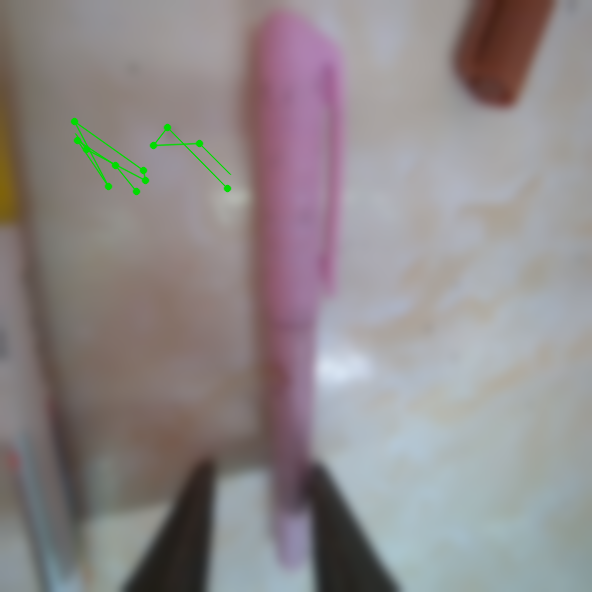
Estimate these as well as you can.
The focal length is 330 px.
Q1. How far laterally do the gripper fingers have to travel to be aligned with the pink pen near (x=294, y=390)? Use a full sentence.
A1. Laterally, the pink pen near (x=294, y=390) lies away from the gripper tips by 9 mm right.

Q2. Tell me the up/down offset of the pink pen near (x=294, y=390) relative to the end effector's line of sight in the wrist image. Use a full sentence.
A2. The gripper's vertical error to the pink pen near (x=294, y=390), expressed in its own frame, is 29 mm up.

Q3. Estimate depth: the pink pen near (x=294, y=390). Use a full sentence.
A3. From the lens, the pink pen near (x=294, y=390) is about 84 mm away.

